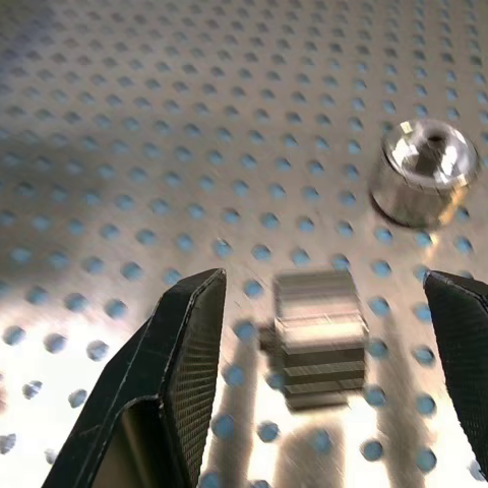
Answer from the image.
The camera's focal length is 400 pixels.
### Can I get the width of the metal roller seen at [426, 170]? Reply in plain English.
About 3.2 centimeters, judging by the image.

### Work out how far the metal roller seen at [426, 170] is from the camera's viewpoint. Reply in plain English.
Approximately 14.4 centimeters.

